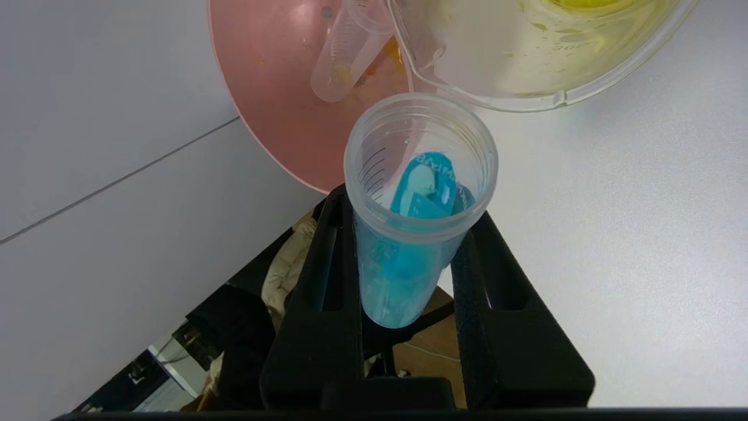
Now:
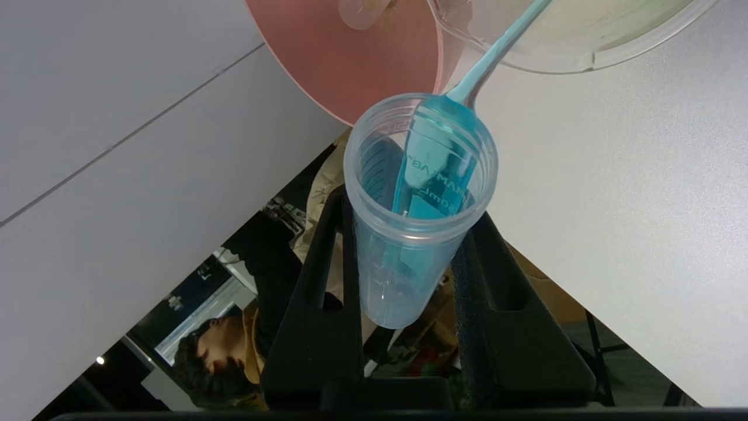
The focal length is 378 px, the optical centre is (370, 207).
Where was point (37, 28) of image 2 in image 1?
out of view
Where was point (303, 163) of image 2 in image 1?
[262, 245]
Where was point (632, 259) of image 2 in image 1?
[600, 327]
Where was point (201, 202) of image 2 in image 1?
[147, 281]
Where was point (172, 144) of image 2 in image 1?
[124, 215]
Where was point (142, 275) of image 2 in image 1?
[63, 369]
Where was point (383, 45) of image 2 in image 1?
[352, 118]
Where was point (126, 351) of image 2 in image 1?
out of view
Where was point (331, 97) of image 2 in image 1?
[301, 164]
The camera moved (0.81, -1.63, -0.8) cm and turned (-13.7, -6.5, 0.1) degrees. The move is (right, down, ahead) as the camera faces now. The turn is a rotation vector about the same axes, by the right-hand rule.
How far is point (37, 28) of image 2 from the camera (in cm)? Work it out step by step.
Match in image 1: out of view, so can't triangulate
Depth ~ 22.3 cm
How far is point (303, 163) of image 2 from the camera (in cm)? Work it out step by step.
Match in image 1: (262, 245)
Lens distortion: small
Corrected for the turn = (262, 245) rotated by (13.7, 6.5, -0.1) degrees = (307, 154)
Shift in y = 154 - 163 = -9 px, too small to triangulate
Depth ~ 77.3 cm
